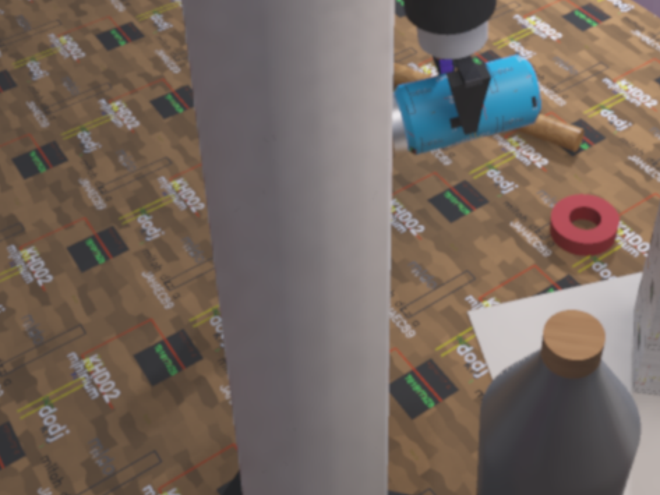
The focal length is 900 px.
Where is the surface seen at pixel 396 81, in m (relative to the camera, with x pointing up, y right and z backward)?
(0.192, 0.078, -1.041)

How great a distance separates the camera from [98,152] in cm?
102.9

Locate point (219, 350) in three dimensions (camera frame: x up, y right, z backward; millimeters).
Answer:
(-94, -99, -828)

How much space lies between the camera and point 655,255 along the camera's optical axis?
27.38 inches

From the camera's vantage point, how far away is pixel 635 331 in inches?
30.37

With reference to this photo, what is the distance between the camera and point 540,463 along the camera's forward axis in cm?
44.7

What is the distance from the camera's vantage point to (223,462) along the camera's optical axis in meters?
0.750

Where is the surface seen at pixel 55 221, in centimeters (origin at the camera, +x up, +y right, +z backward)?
(2.7, -28.1, -96.3)

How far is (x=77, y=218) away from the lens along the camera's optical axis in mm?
962

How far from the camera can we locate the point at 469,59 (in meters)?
0.695

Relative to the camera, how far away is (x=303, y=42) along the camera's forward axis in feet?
1.047

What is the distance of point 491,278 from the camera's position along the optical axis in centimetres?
85.0
